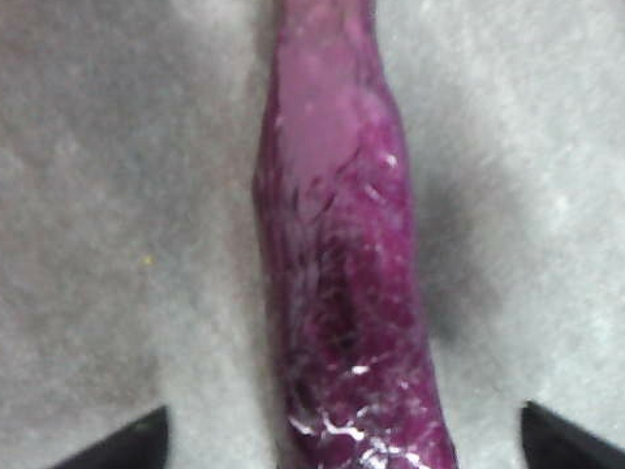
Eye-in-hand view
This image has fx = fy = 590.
how much left or right till im lined up with the eggplant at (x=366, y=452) 0.4 cm to the right
